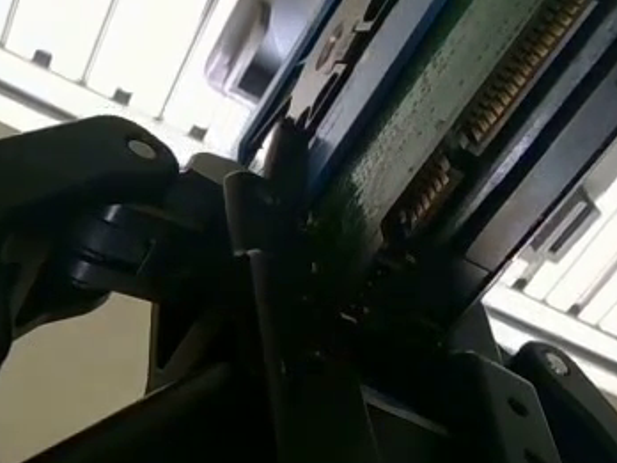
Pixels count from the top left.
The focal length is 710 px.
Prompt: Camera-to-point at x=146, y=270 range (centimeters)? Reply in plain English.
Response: From the lens, the point at x=146, y=270 is about 10.9 centimeters away.

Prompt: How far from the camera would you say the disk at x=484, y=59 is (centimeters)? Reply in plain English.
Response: The range from the camera to the disk at x=484, y=59 is 10.3 centimeters.

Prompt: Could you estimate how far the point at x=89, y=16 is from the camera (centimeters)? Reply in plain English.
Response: The depth of the point at x=89, y=16 is 32.7 centimeters.

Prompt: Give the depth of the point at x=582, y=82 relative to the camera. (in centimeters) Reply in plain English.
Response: Measured from the camera, the point at x=582, y=82 is 9.6 centimeters away.

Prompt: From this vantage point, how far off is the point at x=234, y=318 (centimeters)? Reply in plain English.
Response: In this image, the depth of the point at x=234, y=318 is roughly 9.6 centimeters.

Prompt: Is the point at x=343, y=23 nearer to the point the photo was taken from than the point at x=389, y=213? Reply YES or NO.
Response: NO

